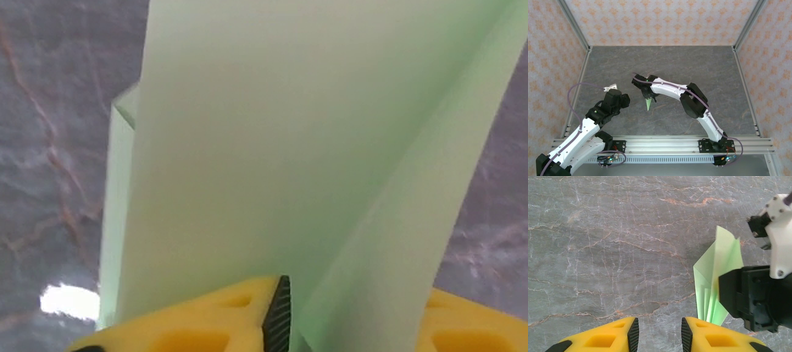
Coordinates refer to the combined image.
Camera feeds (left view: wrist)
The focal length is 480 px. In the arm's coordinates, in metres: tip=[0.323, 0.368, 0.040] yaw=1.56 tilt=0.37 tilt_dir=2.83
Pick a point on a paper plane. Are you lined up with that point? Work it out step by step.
Paper plane: pixel (327, 72)
Going straight down, the gripper lands at: (325, 260)
Error right in the picture: about 0.001 m
Error up in the picture: about 0.043 m
Picture right, in the arm's axes = (cos(yaw), sin(yaw)) = (cos(1.56), sin(1.56)) = (0.011, 1.000)
Picture up, in the arm's axes = (-sin(yaw), cos(yaw)) = (-1.000, 0.011)
Move = error right * picture right + error up * picture up = 0.001 * (0.011, 1.000) + 0.043 * (-1.000, 0.011) = (-0.043, 0.001) m
New position = tip + move = (0.323, 0.368) + (-0.043, 0.001) = (0.280, 0.369) m
Distance to move = sqrt((-0.043)^2 + 0.001^2) = 0.043 m
Lined up (within 0.02 m)? 0.043 >= 0.02, so no
